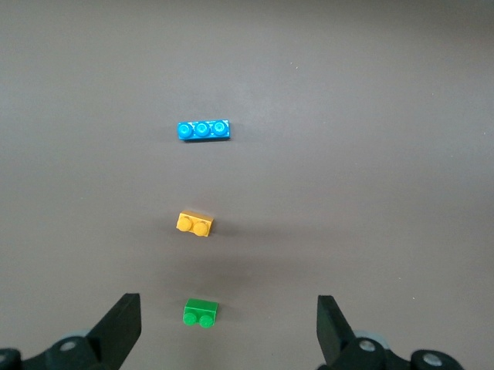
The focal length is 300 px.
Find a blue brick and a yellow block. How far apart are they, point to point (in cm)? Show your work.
Blue brick: pixel (201, 130), depth ≈ 54.1 cm
Yellow block: pixel (194, 223), depth ≈ 56.5 cm
Offset in the image plane ≈ 17.1 cm
Depth offset = 56.5 - 54.1 = 2.4 cm
Total distance = √(offset in the image plane² + depth offset²) = √(17.1² + 2.4²) = 17.3 cm
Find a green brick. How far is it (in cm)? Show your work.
Position in the image: (199, 311)
Edges: (184, 310), (216, 316)
Span in pixels = √((216 - 184)² + (316 - 310)²) = 33 px
True span ≈ 6.2 cm
Distance = focal length × true span / span in pixels = 300 × 6.2 / 33 = 56.4 cm
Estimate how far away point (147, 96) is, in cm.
58.0
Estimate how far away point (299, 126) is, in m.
0.59
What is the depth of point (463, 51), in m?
0.58
